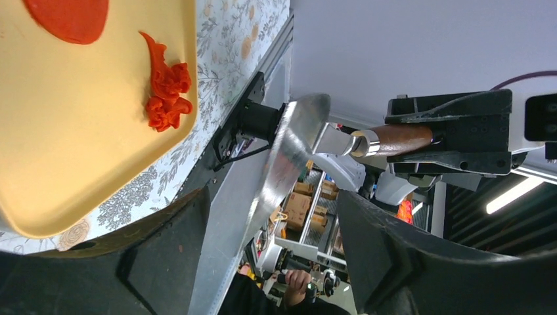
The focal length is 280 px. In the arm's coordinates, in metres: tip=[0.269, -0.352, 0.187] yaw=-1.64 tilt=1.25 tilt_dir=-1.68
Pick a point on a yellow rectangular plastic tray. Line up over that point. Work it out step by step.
Yellow rectangular plastic tray: at (80, 144)
Going straight down, the gripper lands at: (28, 122)
Offset right in the picture ≈ 0.017 m
Offset up in the picture ≈ -0.039 m
Picture right, in the arm's axes = (cos(yaw), sin(yaw)) = (cos(-1.64), sin(-1.64)) = (-0.069, -0.998)
Picture up, in the arm's axes = (-sin(yaw), cos(yaw)) = (0.998, -0.069)
Move = offset right * picture right + offset up * picture up = 0.017 * (-0.069, -0.998) + (-0.039) * (0.998, -0.069) = (-0.040, -0.014) m
Target = tip + move = (0.269, -0.352) + (-0.040, -0.014) = (0.229, -0.366) m
Length of the move = sqrt((-0.040)^2 + (-0.014)^2) = 0.042 m
Lined up already (within 0.02 m)? 0.042 >= 0.02, so no
